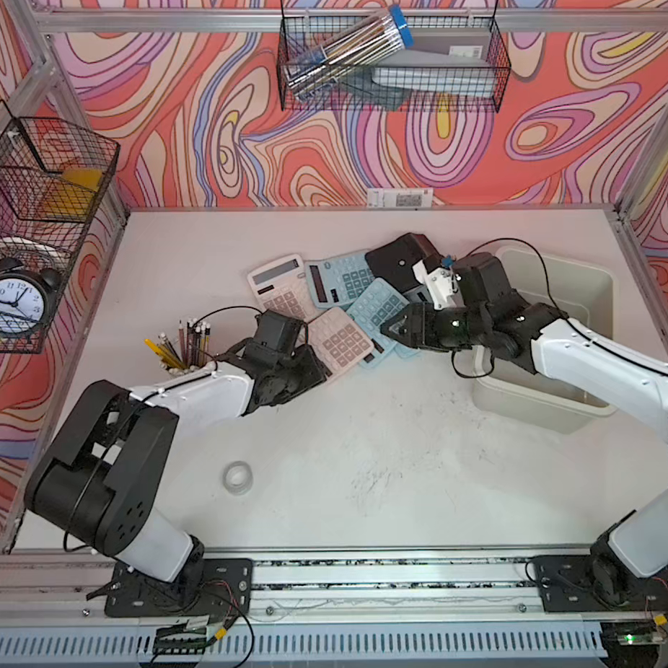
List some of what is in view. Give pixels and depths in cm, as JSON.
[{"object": "grey stapler", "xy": [424, 73], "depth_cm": 89.5}, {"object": "yellow sticky notes", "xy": [71, 199], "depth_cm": 80.4}, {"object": "pencil tube blue cap", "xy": [387, 35], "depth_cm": 79.1}, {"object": "aluminium base rail", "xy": [444, 609], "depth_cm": 74.1}, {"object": "clear tape roll", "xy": [236, 478], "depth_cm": 84.5}]
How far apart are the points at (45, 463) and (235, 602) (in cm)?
41.3
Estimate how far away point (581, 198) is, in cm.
126.0
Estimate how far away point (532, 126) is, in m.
1.113
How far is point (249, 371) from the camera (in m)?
0.672
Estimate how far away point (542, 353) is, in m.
0.611
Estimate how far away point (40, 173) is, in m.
0.909
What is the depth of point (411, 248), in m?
1.074
